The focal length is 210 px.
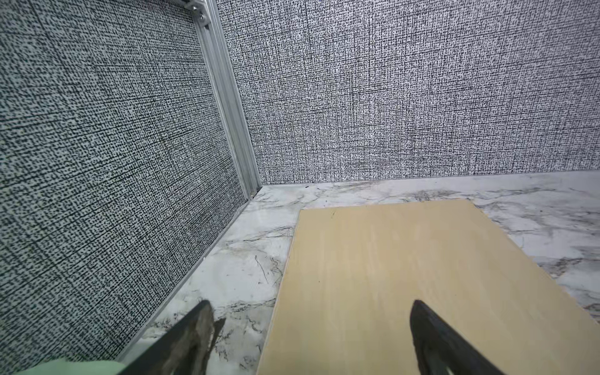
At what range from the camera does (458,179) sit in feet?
1.364

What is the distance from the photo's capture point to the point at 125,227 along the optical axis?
293 millimetres

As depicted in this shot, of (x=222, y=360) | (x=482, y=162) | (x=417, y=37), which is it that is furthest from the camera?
(x=482, y=162)

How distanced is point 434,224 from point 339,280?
0.173 metres

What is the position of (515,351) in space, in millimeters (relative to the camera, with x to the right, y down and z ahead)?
(174, 125, 174)

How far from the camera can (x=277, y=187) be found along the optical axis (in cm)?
51.3

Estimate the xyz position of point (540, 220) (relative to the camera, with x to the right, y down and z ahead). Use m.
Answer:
(0.329, 0.038, 0.294)

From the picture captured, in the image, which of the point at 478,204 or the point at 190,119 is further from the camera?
the point at 190,119

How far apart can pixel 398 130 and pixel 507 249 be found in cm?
28.6

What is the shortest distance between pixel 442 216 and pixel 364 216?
0.391 feet

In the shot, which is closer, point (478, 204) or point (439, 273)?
point (439, 273)

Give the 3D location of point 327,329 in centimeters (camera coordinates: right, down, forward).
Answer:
(2.1, 13.0, 21.1)

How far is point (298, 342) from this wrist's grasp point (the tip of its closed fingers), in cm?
14.0

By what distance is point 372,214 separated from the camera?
361mm

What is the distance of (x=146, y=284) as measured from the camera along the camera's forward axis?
31.8 cm

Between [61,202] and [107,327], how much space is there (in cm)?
15.7

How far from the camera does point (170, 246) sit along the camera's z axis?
359 millimetres

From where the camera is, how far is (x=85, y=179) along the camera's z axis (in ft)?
0.830

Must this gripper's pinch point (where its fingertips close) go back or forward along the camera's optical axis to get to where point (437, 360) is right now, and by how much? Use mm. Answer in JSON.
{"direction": "back", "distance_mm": 21}

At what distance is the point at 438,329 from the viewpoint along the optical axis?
0.074 metres

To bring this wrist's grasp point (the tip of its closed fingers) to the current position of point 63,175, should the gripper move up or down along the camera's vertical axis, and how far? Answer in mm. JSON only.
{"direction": "up", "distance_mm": 67}

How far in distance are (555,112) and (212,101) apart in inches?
26.99

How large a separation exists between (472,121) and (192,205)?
58.6cm

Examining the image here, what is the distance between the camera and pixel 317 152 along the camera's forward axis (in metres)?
0.522

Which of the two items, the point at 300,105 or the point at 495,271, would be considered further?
the point at 300,105

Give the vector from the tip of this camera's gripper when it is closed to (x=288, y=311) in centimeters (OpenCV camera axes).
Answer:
(-2.0, 7.5, 13.8)

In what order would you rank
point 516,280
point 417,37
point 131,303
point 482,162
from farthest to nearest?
1. point 482,162
2. point 417,37
3. point 131,303
4. point 516,280
